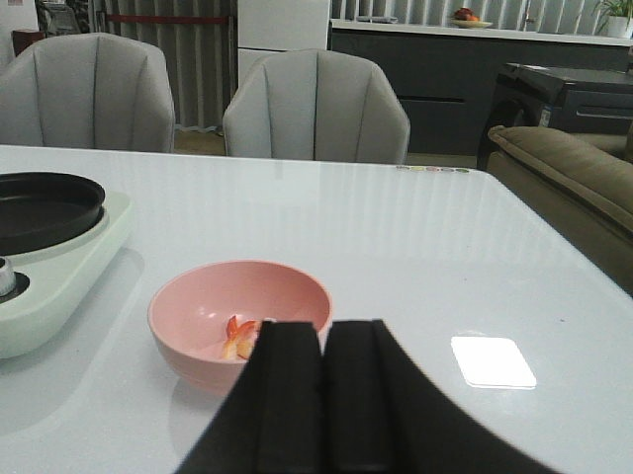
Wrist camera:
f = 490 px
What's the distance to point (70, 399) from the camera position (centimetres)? 34.8 centimetres
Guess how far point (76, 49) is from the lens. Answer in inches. 51.4 inches
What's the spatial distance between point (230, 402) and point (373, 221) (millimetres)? 594 millimetres
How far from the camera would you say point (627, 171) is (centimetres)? 119.4 centimetres
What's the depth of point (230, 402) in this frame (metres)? 0.085 metres
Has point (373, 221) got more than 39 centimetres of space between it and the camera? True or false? true
